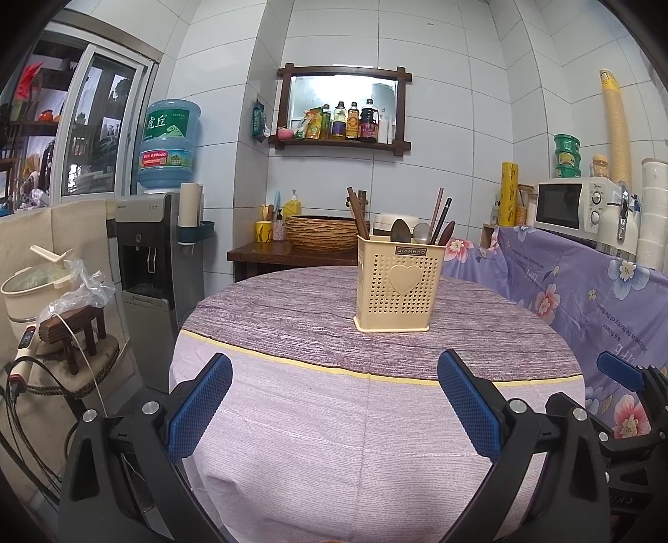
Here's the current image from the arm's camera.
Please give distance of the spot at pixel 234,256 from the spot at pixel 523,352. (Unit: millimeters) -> 1022
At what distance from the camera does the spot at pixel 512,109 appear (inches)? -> 41.7
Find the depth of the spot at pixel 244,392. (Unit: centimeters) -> 25.9
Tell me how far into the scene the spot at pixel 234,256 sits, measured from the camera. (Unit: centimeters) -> 100.6
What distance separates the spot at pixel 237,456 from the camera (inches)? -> 6.8
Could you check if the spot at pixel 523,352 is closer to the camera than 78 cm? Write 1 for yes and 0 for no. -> 1
